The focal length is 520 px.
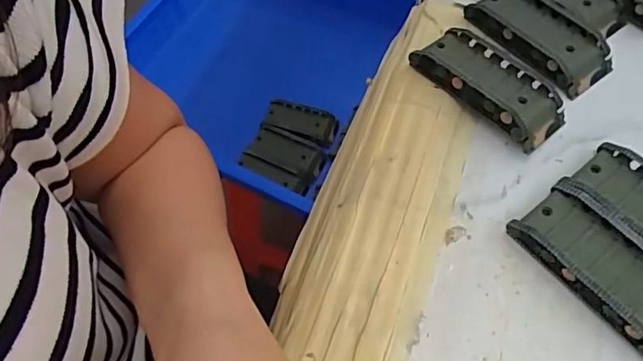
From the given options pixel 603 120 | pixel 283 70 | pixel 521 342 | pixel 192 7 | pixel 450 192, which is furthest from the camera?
pixel 283 70

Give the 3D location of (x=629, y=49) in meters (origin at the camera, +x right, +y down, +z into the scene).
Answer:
(0.216, -0.092, 0.366)

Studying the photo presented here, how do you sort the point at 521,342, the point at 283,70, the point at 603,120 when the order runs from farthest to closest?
the point at 283,70, the point at 603,120, the point at 521,342

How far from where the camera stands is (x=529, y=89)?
0.331 meters

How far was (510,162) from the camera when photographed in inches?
12.58

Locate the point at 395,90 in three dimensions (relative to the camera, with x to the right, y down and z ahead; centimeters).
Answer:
(5.0, -6.0, 34.7)

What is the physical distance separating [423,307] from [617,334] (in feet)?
0.320

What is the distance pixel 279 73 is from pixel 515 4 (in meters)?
0.551

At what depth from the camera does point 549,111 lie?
32.4cm

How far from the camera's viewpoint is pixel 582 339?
268mm

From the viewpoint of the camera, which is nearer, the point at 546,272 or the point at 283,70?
the point at 546,272

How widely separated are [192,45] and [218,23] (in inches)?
2.56

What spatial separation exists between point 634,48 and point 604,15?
0.031 metres

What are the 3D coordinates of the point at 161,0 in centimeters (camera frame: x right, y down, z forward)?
(-22.9, -25.9, 73.2)

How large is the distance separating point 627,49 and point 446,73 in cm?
14.1

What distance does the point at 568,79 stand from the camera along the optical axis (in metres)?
0.338

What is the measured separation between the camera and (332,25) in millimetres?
802

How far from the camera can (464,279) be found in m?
0.284

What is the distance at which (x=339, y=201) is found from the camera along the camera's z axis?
1.002ft

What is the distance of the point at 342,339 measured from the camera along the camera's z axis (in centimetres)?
26.4

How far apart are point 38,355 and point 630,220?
29.5 cm

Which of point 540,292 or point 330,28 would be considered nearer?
point 540,292

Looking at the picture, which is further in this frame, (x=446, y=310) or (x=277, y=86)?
(x=277, y=86)
